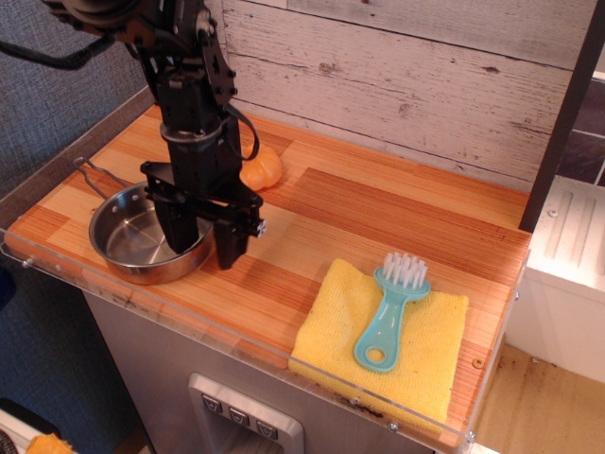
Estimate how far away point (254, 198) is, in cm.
38.6
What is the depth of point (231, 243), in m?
0.400
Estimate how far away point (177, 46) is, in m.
0.309
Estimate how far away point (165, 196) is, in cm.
41.5
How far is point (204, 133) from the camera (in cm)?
36.4
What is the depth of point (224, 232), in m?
0.395
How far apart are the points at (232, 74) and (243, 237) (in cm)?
11.9
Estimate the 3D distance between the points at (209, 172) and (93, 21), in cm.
14.3
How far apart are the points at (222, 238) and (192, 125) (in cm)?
8.3
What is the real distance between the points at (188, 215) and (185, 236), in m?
0.018
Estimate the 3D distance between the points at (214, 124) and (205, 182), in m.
0.039
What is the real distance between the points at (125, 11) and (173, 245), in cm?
21.6
